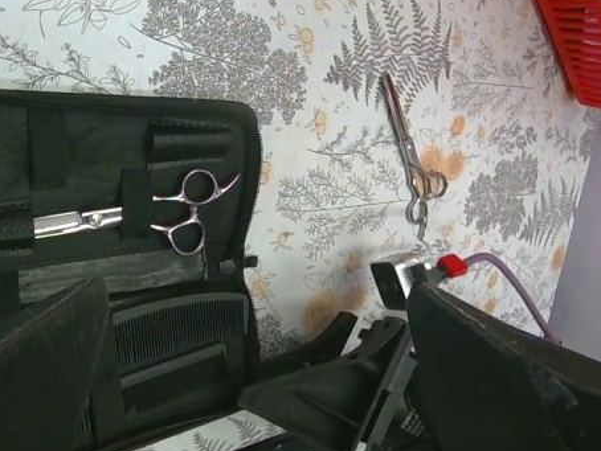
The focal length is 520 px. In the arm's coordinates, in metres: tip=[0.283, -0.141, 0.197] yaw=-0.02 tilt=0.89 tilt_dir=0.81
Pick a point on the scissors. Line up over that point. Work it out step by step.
Scissors: pixel (65, 224)
Going straight down, the gripper lands at: (56, 198)
Gap right in the picture ≈ 0.002 m
Gap up in the picture ≈ -0.015 m
Picture right, in the arm's axes = (cos(yaw), sin(yaw)) = (cos(-0.02), sin(-0.02)) = (1.000, -0.020)
Picture up, in the arm's axes = (-sin(yaw), cos(yaw)) = (0.020, 1.000)
Move = gap right × picture right + gap up × picture up = 0.002 × (1.000, -0.020) + (-0.015) × (0.020, 1.000) = (0.002, -0.015) m
Goal = tip + move = (0.283, -0.141) + (0.002, -0.015) = (0.285, -0.156) m
Distance to move = √(0.002² + (-0.015)²) = 0.015 m
Lined up already (within 0.02 m)? 0.015 < 0.02, so yes
